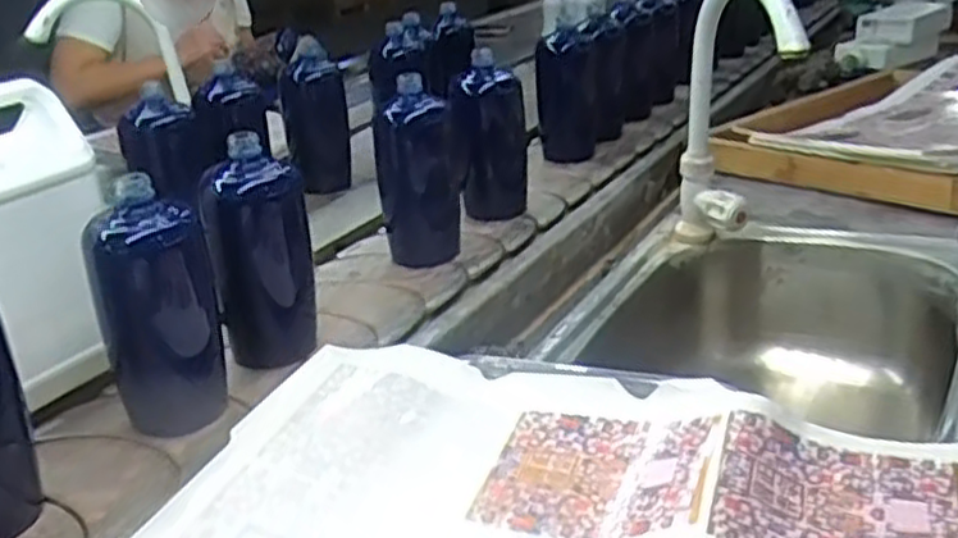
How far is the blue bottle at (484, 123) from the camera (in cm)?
103.3
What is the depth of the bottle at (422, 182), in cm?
94.7
